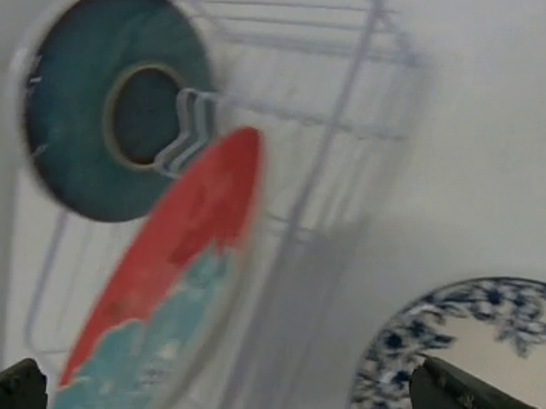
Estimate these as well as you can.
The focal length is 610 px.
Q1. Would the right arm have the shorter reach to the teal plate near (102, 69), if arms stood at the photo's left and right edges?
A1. no

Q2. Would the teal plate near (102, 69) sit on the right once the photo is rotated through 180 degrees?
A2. yes

